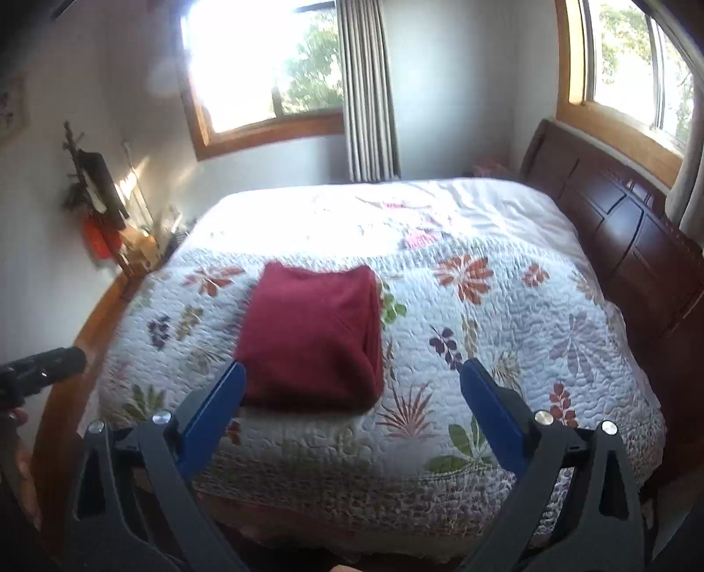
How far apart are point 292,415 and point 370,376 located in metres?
0.134

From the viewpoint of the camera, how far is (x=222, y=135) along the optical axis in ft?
6.194

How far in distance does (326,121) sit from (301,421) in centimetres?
199.9

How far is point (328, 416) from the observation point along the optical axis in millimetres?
360

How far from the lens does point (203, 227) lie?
4.364ft

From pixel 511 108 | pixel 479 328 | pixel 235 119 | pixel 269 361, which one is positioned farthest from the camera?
pixel 235 119

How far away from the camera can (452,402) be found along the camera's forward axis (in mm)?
380

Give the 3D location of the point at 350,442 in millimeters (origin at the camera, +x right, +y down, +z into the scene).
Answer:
(-7, 218, 339)

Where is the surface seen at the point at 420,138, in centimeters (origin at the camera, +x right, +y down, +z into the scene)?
(47.8, -109.0, 171.5)

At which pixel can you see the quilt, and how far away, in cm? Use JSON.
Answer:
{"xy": [505, 308], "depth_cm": 53.0}

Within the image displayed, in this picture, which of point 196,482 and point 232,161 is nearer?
point 196,482

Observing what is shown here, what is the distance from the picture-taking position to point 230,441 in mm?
359

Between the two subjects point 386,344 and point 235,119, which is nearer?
point 386,344

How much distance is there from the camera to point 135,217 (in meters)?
2.139

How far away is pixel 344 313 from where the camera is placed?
0.408m

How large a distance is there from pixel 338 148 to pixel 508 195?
4.434 ft

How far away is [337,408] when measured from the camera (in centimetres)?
36.5

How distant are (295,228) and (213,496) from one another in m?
1.078
